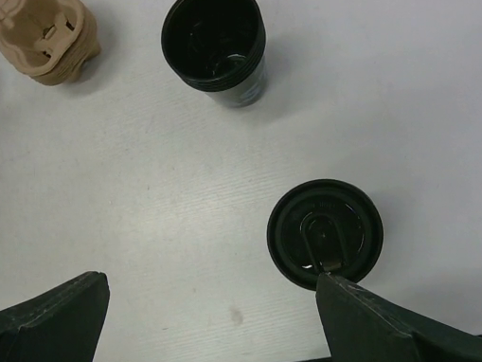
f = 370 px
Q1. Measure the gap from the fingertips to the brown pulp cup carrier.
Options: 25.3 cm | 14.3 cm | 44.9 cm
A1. 44.9 cm

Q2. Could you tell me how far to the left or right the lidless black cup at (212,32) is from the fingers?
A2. right: 0.3 cm

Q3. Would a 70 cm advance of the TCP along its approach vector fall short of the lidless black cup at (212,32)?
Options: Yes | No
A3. No

